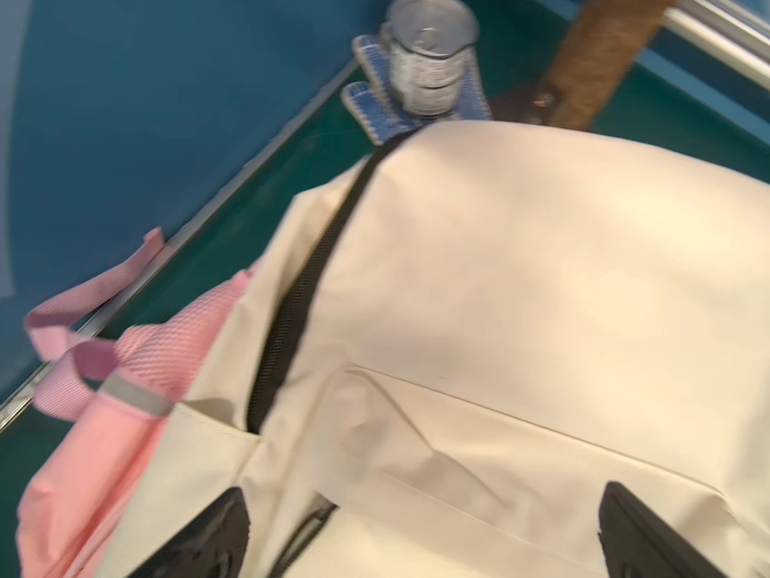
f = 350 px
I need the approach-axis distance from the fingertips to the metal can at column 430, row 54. About 26.8 centimeters.
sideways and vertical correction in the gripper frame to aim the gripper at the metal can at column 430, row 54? Right 0.4 centimeters, up 11.1 centimeters.
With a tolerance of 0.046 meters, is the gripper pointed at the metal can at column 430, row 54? No.
